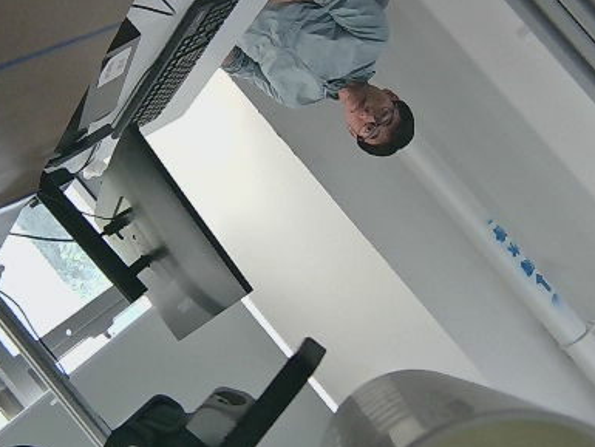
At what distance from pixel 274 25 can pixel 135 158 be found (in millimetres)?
1023

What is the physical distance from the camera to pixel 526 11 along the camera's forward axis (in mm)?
535

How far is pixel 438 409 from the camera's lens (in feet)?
0.65

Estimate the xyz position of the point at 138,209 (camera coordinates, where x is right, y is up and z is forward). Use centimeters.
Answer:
(-26.9, 2.4, 120.8)

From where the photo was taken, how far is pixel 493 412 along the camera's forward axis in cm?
18.8

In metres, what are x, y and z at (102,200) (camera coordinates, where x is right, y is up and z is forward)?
(-0.364, 0.043, 1.332)

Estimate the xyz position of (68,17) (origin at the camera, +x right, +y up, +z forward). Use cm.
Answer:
(-23.5, 21.1, 72.1)

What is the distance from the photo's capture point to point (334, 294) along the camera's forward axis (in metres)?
2.71

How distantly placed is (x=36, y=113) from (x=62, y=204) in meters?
0.41

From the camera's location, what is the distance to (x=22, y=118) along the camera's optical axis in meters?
0.86

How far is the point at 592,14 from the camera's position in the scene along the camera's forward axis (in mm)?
514

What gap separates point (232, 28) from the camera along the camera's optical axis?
1.53 metres

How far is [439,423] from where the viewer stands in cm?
18.9

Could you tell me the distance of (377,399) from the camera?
8.71 inches

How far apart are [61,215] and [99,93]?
27.9 centimetres

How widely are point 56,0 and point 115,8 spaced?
112mm
